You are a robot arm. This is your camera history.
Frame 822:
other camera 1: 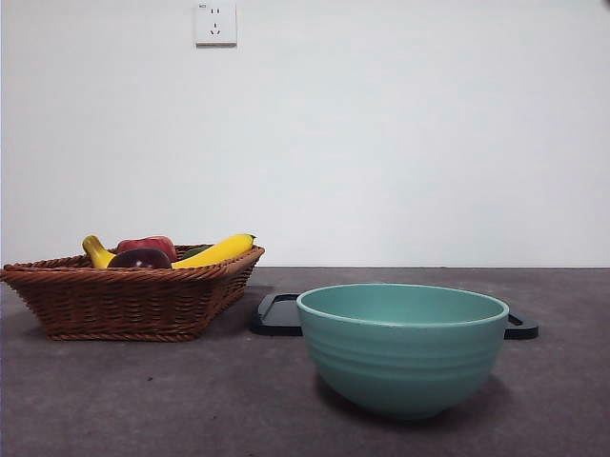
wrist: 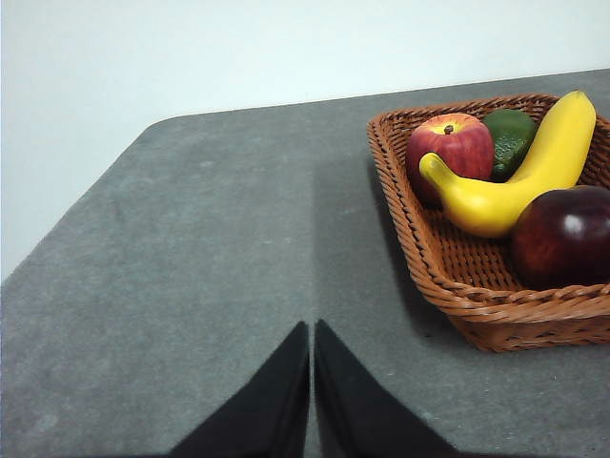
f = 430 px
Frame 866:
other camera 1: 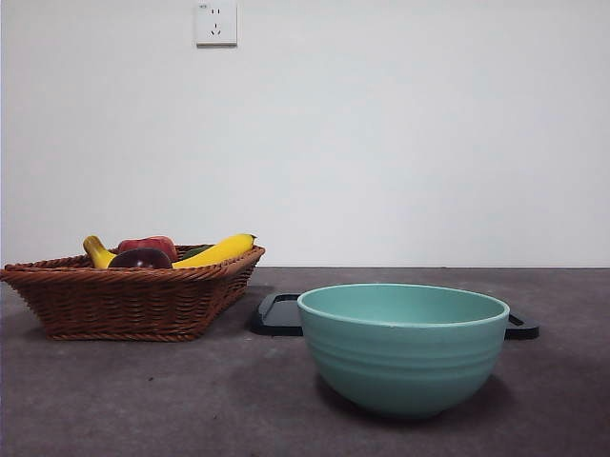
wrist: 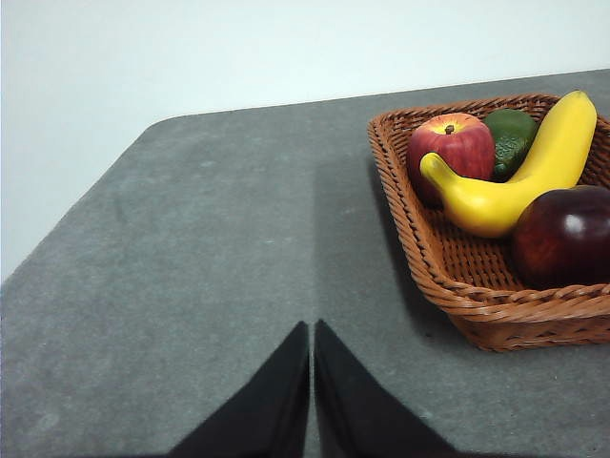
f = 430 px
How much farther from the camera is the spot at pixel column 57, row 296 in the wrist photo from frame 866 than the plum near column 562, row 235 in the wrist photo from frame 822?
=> 101 mm.
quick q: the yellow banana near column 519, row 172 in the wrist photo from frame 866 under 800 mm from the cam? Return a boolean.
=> True
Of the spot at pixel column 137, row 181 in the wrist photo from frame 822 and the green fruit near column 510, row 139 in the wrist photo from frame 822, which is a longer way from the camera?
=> The spot at pixel column 137, row 181 in the wrist photo from frame 822.
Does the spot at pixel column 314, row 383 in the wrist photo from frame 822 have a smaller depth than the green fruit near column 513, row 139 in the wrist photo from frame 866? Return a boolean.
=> True
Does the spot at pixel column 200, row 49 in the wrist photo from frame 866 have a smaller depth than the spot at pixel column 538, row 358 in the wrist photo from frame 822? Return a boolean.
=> False
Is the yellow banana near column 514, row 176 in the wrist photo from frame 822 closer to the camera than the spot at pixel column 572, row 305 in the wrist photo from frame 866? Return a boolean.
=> False
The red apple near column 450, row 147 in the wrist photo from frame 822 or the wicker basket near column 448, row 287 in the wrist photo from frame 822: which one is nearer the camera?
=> The wicker basket.
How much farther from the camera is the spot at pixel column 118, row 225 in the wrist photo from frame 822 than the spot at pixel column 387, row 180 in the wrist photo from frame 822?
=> 109 mm.
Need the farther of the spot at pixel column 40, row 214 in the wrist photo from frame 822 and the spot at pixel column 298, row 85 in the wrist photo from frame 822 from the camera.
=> The spot at pixel column 40, row 214 in the wrist photo from frame 822.
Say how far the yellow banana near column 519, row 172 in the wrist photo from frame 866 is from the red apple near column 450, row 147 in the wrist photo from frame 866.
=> 57 mm.
